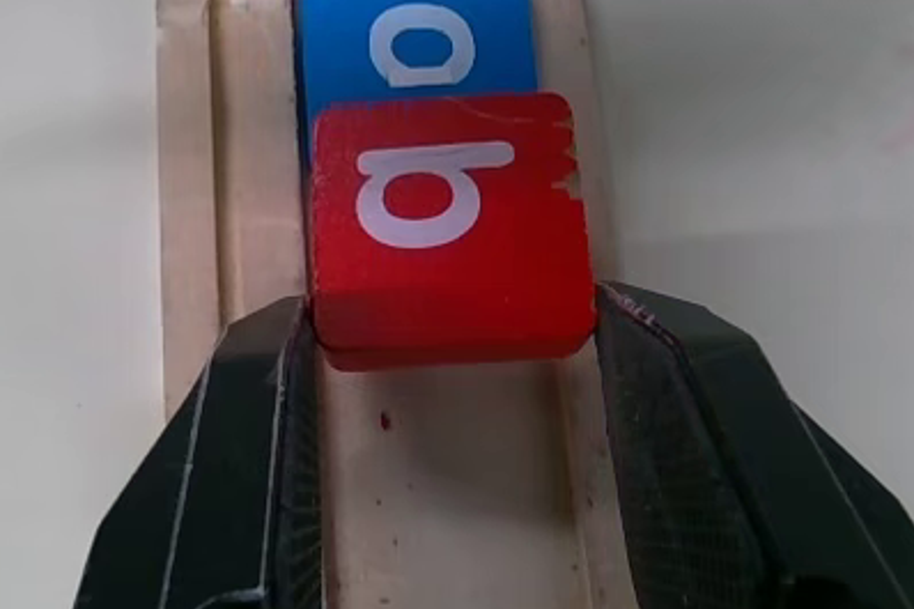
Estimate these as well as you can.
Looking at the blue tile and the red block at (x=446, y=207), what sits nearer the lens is the red block.
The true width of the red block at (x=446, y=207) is 30 mm.
